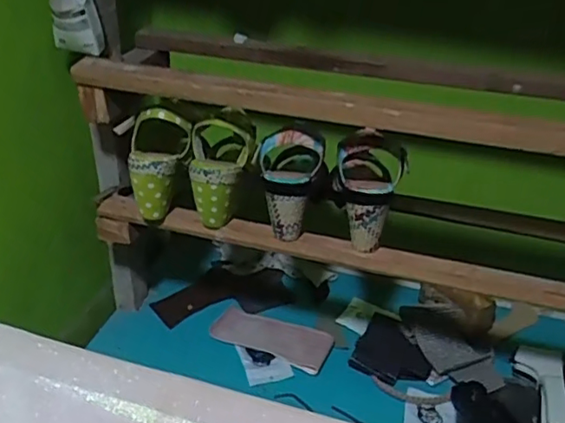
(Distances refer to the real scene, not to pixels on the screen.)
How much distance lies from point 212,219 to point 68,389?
0.253m

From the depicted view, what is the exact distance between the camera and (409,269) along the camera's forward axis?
0.697 m

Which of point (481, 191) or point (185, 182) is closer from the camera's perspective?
point (185, 182)

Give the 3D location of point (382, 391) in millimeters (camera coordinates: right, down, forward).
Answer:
(145, 260, 845)

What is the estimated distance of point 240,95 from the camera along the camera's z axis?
0.632 metres

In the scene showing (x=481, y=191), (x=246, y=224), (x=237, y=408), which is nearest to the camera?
(x=237, y=408)

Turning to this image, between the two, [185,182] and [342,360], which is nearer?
[185,182]

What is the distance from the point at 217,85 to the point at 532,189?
0.503 m

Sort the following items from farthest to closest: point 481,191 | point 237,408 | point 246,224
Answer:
point 481,191 > point 246,224 > point 237,408

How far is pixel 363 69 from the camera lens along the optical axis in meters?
0.683

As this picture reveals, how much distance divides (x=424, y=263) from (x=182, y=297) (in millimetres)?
449

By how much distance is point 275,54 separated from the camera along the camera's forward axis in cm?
70.0

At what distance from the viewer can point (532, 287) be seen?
2.168ft

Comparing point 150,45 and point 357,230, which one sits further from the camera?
point 150,45

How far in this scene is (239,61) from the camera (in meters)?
0.753

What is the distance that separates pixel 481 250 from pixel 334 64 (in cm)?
44.7

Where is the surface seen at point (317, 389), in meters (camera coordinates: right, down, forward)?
(0.051, 0.257, 0.844)

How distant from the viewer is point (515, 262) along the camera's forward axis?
3.130ft

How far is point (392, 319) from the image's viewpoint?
96.9cm

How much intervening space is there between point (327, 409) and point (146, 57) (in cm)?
55.2

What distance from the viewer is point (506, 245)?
0.892 meters

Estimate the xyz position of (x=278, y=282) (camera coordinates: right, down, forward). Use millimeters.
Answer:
(-7, 126, 1041)

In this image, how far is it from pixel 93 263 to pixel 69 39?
363 mm
